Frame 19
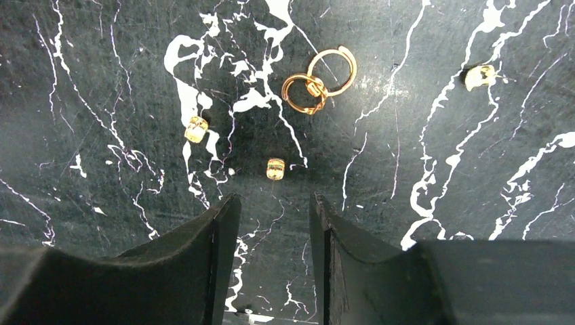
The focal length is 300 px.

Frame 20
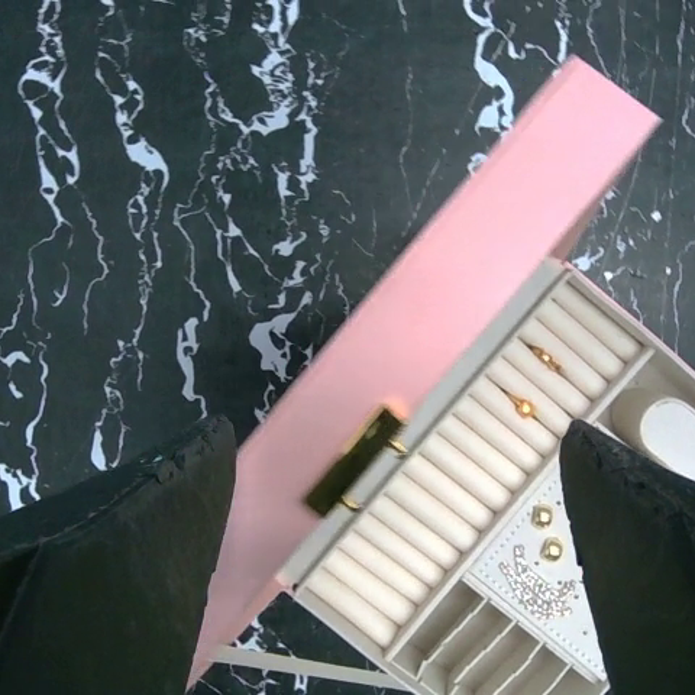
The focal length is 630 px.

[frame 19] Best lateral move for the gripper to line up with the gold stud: left.
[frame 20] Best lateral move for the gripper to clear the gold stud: left.
